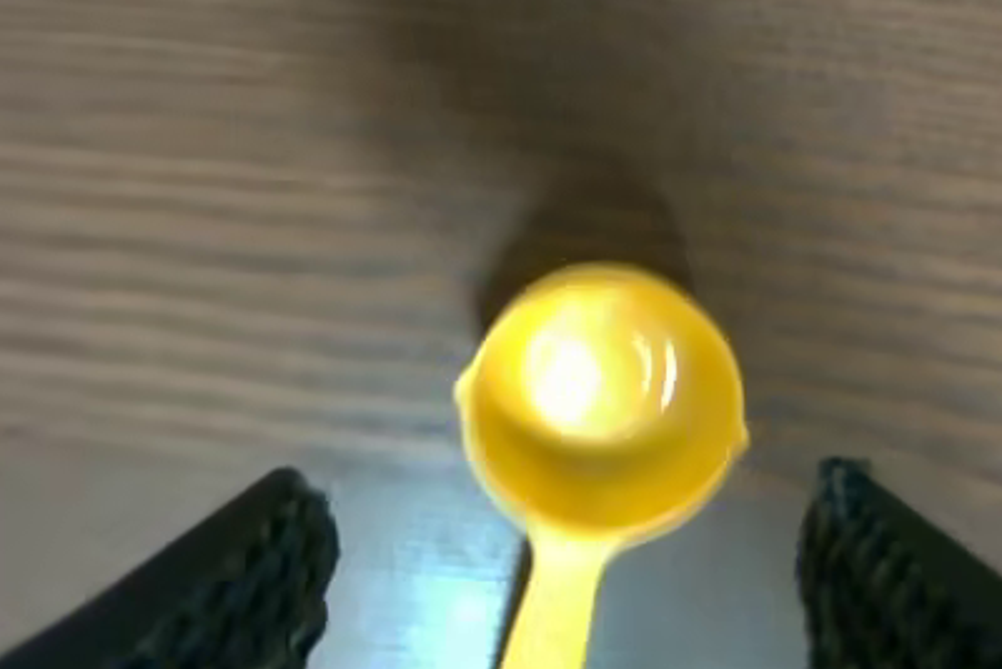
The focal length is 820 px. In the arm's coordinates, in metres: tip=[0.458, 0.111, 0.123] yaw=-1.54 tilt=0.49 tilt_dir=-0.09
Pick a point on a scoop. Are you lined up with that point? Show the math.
Scoop: pixel (599, 402)
Going straight down, the gripper lands at: (537, 382)
Gap right in the image: about 0.016 m
Gap up in the image: about -0.005 m
Image right, in the arm's axes = (cos(yaw), sin(yaw)) = (cos(-1.54), sin(-1.54)) = (0.031, -1.000)
Image up, in the arm's axes = (-sin(yaw), cos(yaw)) = (1.000, 0.031)
Move = gap right * image right + gap up * image up = 0.016 * (0.031, -1.000) + (-0.005) * (1.000, 0.031) = (-0.005, -0.016) m
New position = tip + move = (0.458, 0.111) + (-0.005, -0.016) = (0.453, 0.095) m
Length of the move = sqrt((-0.005)^2 + (-0.016)^2) = 0.017 m
Lined up (within 0.02 m)? 0.017 < 0.02, so yes
